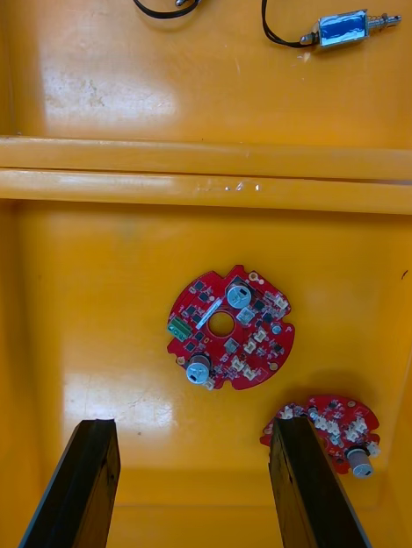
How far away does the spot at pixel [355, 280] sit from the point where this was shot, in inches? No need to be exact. 10 in.
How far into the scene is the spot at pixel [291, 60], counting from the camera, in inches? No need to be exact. 9 in.
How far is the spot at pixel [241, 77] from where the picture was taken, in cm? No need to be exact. 22 cm.
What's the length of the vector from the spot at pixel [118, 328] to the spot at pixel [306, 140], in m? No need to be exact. 0.19 m.
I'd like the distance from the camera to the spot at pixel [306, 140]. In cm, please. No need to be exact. 23 cm.
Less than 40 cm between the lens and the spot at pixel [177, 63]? Yes.
